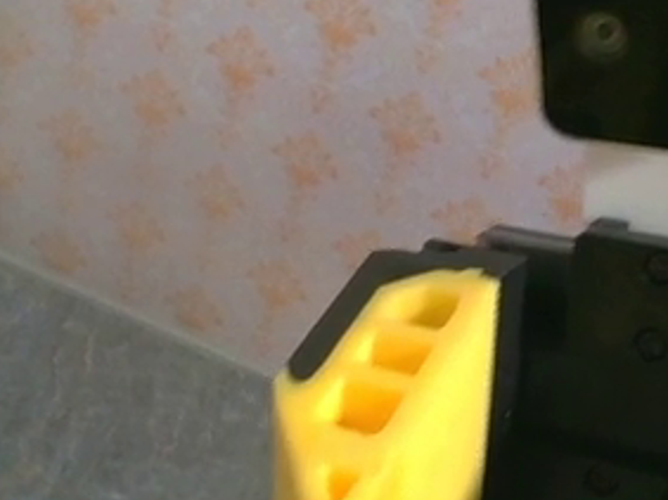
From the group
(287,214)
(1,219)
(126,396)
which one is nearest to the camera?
(126,396)

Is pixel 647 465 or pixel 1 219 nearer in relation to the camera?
pixel 647 465

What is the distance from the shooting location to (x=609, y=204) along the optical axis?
0.17 meters

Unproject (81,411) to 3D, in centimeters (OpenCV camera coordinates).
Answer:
(-18.2, 11.8, 70.9)

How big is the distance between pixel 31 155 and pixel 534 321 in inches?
30.48

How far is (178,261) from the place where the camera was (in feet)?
2.87

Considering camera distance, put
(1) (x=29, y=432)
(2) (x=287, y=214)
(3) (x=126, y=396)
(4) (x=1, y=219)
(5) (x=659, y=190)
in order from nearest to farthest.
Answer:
1. (5) (x=659, y=190)
2. (1) (x=29, y=432)
3. (3) (x=126, y=396)
4. (2) (x=287, y=214)
5. (4) (x=1, y=219)

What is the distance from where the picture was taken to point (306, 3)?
724 millimetres

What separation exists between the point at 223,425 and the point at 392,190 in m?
0.23

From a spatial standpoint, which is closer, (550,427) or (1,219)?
(550,427)

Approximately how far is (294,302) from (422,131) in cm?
20.7

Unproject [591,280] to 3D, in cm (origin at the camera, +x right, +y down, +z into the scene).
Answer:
(4.8, 0.6, 16.9)

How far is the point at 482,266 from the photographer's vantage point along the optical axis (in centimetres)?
16.7

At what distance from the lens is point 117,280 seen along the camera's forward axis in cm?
91.3

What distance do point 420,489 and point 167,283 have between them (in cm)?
76.9

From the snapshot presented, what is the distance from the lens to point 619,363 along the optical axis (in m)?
0.17

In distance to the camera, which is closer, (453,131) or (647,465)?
(647,465)

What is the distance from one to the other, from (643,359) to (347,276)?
64.5 cm

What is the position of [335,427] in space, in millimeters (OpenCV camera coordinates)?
(0, 26, 136)

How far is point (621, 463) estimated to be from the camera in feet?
0.57

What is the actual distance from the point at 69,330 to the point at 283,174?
0.21 m

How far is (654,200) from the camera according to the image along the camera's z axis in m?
0.17

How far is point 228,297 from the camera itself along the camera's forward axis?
869 millimetres
